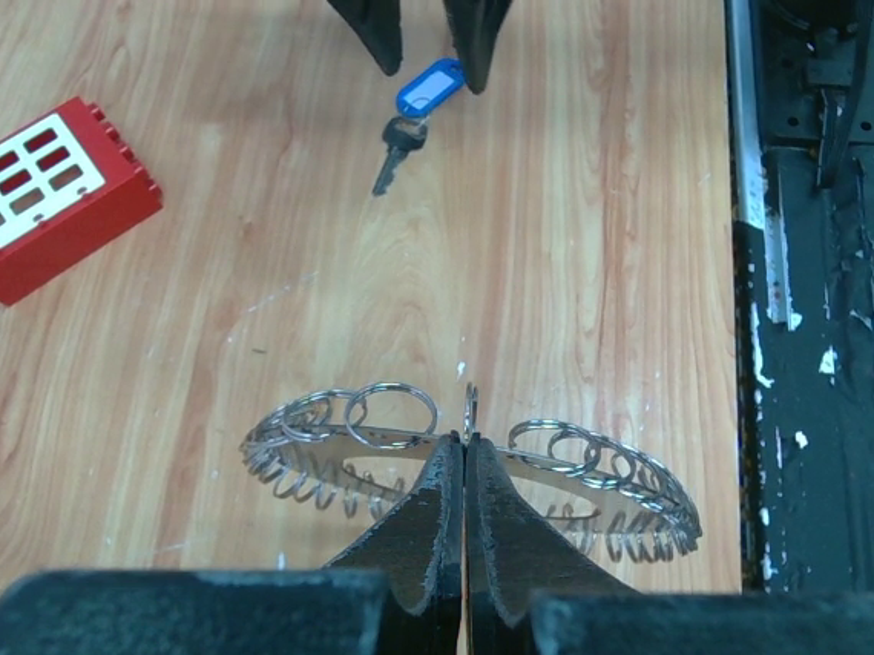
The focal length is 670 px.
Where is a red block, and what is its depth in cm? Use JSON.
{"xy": [55, 190], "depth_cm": 32.9}
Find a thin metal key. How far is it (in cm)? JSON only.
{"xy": [408, 131], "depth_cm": 37.5}
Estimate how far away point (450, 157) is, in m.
0.370
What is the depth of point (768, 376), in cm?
33.0
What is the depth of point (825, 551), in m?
0.304
